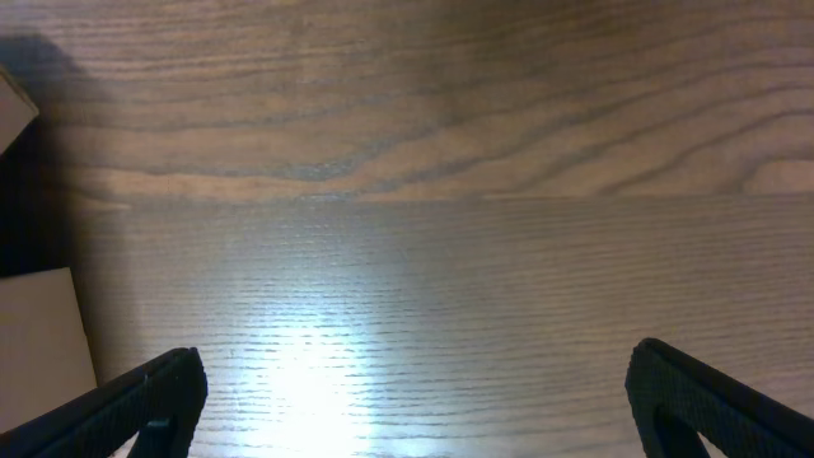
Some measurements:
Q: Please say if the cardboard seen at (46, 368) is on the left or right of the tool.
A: Hmm, left.
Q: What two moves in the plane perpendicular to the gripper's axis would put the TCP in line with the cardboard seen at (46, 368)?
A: It's 20.2 centimetres to the left and 9.7 centimetres down in the gripper's frame.
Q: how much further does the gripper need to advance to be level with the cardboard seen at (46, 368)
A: 10.4 centimetres from the fingertips.
